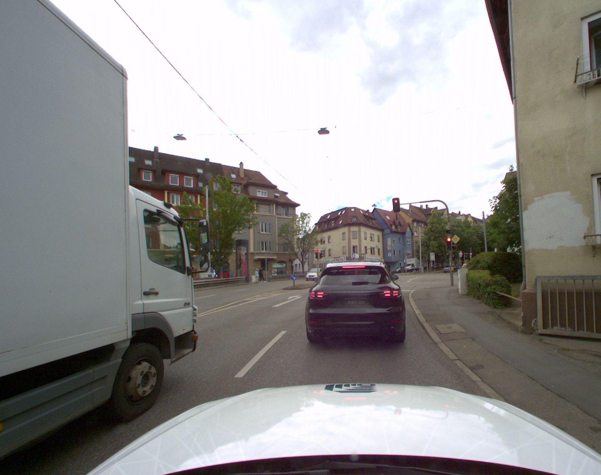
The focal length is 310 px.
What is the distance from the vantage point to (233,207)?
3140cm

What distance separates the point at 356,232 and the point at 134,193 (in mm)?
66448

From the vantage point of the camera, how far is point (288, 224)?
53212 millimetres

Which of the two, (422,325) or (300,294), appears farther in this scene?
(300,294)

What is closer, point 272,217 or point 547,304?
point 547,304

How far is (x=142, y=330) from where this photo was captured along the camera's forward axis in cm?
349

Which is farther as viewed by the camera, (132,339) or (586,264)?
(586,264)

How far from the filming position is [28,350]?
7.26 feet

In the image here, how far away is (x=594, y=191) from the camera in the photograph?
5.12 m

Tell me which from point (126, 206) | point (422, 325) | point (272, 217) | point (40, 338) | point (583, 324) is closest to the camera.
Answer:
point (40, 338)

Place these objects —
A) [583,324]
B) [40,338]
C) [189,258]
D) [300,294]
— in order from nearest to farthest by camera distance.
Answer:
[40,338] → [189,258] → [583,324] → [300,294]

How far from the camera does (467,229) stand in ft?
228

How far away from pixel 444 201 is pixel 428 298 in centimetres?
988

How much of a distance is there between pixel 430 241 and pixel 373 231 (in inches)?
592

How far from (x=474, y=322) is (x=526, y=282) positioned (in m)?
1.54

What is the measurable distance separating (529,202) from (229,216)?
2851cm

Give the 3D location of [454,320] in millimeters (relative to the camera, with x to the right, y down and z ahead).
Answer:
(3790, 2002, 7022)

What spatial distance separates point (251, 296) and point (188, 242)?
42.0 feet

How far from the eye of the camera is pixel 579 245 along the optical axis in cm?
513

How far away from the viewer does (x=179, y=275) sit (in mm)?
4374

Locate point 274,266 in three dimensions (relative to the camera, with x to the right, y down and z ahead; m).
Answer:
(-3.55, 4.25, 45.84)

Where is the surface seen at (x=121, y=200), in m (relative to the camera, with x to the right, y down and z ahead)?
(-1.77, -0.35, 3.51)

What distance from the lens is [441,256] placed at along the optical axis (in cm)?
5931
